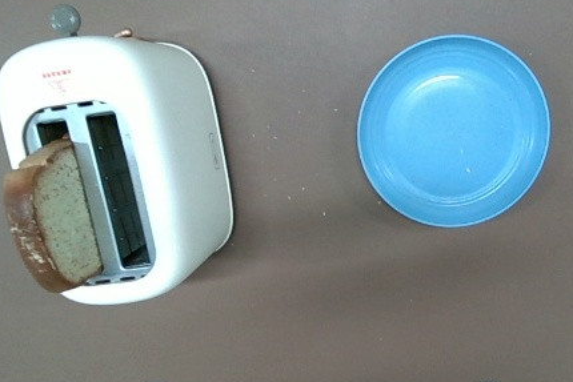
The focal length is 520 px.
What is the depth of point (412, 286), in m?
0.596
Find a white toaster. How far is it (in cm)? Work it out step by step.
Pixel: (131, 99)
Opposite edges: (90, 36), (148, 297)
Apparent size = √((148 - 90)² + (297 - 36)²) = 267 px
Physical size ≈ 21.5 cm
Distance from the camera = focal length · physical size / apparent size = 520 · 21.5 / 267 = 41.9 cm
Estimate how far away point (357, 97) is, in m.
0.553
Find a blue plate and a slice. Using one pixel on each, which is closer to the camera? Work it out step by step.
Blue plate: pixel (453, 123), depth ≈ 54.9 cm
Slice: pixel (45, 200), depth ≈ 36.9 cm
Comparison: 36.9 < 54.9
Closer to the camera: slice
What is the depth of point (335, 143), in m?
0.564
